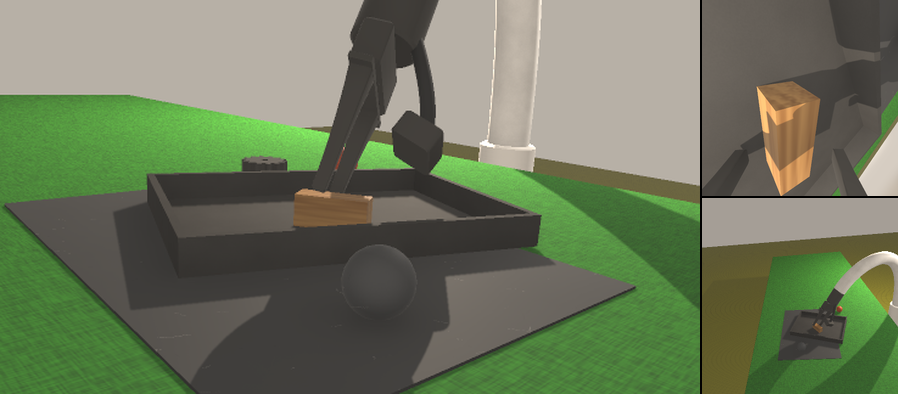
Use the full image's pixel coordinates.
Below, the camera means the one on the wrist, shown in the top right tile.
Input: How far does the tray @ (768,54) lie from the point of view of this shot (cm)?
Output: That's 6.1 cm.
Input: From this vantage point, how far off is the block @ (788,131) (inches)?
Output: 2.0 in or so.
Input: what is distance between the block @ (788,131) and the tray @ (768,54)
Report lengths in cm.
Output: They're about 4.0 cm apart.
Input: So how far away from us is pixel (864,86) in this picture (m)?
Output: Close to 0.100 m.
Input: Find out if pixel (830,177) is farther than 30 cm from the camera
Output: No.
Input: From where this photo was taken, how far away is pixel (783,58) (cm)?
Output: It's 6.6 cm away.
